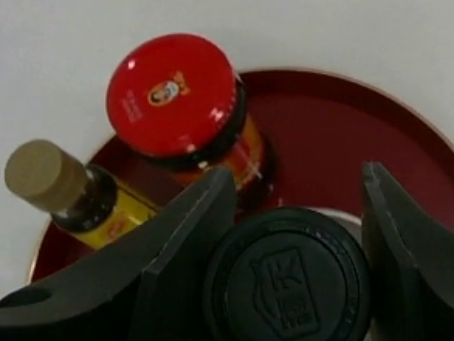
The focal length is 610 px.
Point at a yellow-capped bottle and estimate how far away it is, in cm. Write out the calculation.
Location: (85, 202)
Edge pixels: (56, 223), (95, 165)
Apparent span = √((95 − 56)² + (223 − 165)²) = 70 px
Real span ≈ 3.4 cm
Depth = focal length × real span / apparent span = 610 × 3.4 / 70 = 29.6 cm
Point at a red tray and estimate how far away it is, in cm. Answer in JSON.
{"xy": [326, 124], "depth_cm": 43.1}
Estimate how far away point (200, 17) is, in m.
0.487
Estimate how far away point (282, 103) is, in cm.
44.0
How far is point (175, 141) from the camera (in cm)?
29.2
